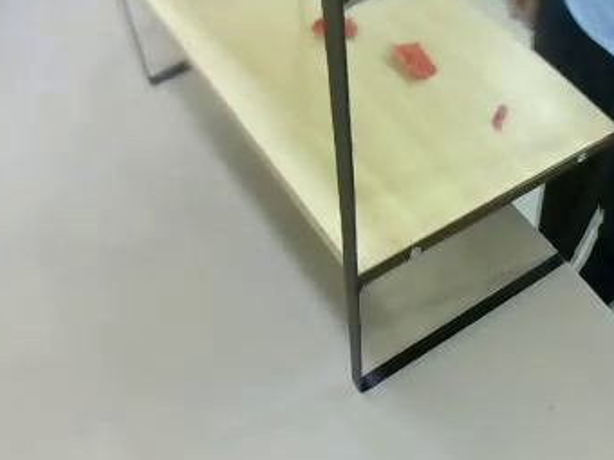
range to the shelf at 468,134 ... 370 millimeters
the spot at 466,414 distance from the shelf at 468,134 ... 196 millimeters
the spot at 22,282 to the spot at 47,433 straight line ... 158 millimeters
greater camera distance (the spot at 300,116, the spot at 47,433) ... the spot at 47,433
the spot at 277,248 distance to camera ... 544 millimeters
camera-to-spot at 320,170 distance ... 378 millimeters
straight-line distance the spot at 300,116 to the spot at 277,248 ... 166 millimeters
